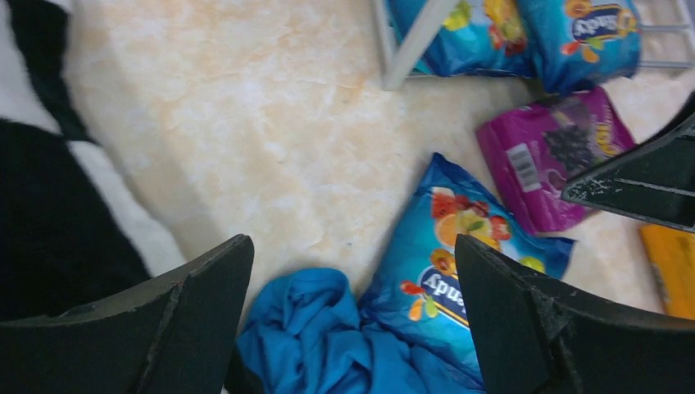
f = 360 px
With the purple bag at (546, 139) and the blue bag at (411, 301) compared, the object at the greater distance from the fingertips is the purple bag.
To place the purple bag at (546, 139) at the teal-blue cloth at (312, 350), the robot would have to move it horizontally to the left in the image.
